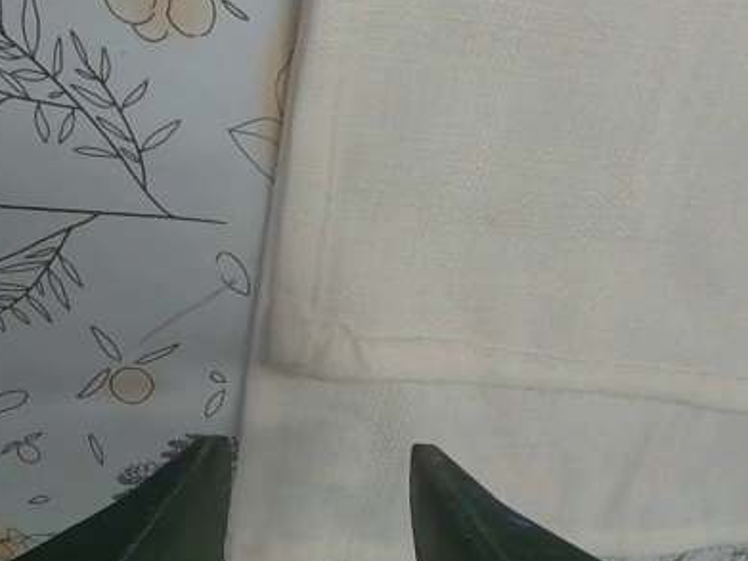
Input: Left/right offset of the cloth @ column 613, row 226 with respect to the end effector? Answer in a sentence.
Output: The sideways correction needed to align the end effector with the cloth @ column 613, row 226 is 6.6 centimetres right.
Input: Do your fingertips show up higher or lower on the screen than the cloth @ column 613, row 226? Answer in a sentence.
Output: In the photo, the fingertips appear lower than the cloth @ column 613, row 226.
